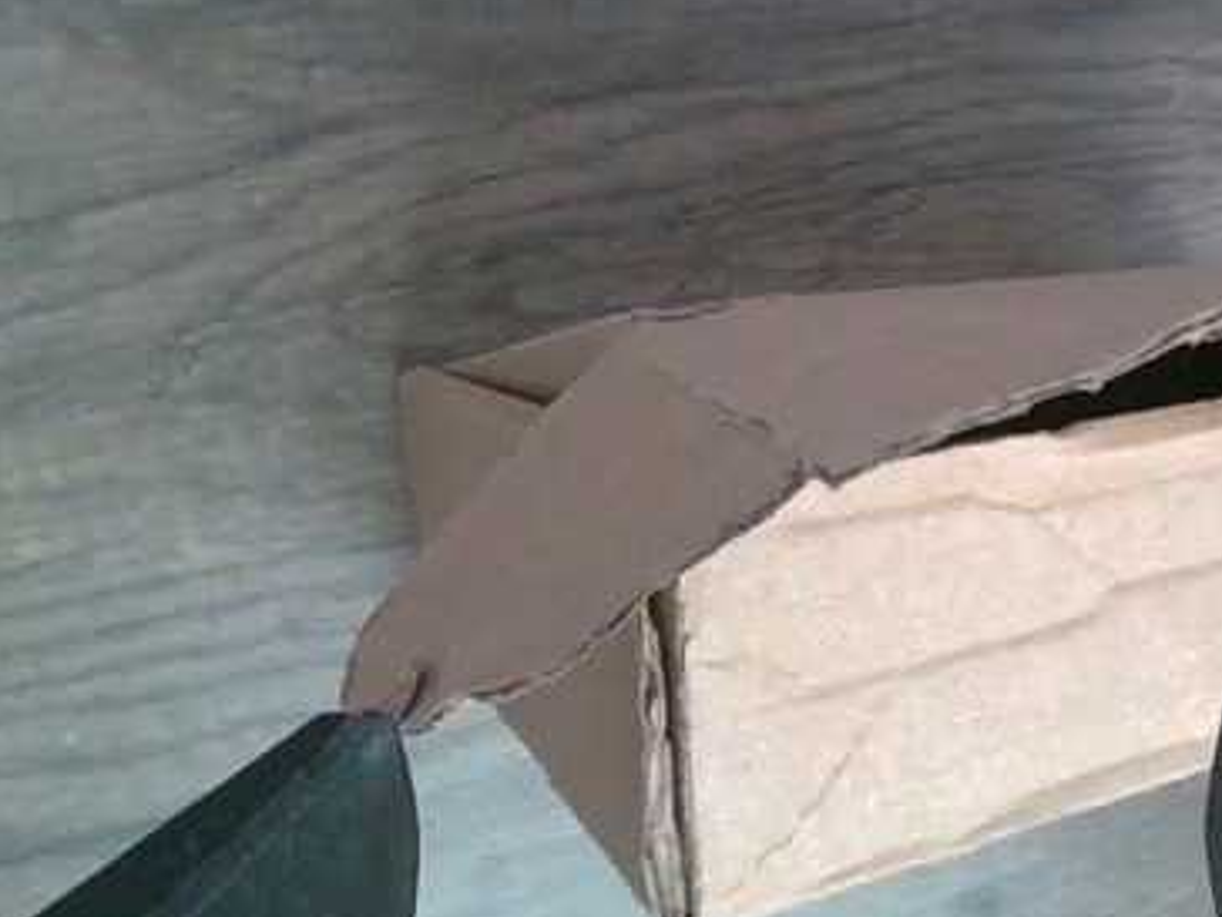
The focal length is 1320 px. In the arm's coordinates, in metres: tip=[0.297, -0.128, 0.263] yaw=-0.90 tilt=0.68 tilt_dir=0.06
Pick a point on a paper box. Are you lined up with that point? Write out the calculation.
Paper box: at (840, 589)
Going straight down, the gripper lands at: (387, 550)
Offset right in the picture ≈ 0.035 m
Offset up in the picture ≈ 0.005 m (measured in the arm's xy plane; from this camera angle, the point appears below the landing spot)
Picture right, in the arm's axes = (cos(yaw), sin(yaw)) = (cos(-0.90), sin(-0.90)) = (0.622, -0.783)
Picture up, in the arm's axes = (-sin(yaw), cos(yaw)) = (0.783, 0.622)
Move = offset right · picture right + offset up · picture up = 0.035 · (0.622, -0.783) + 0.005 · (0.783, 0.622) = (0.026, -0.024) m
New position = tip + move = (0.297, -0.128) + (0.026, -0.024) = (0.323, -0.152) m
Length of the move = √(0.026² + (-0.024)²) = 0.035 m
Lined up (within 0.02 m)? 0.035 ≥ 0.02, so no
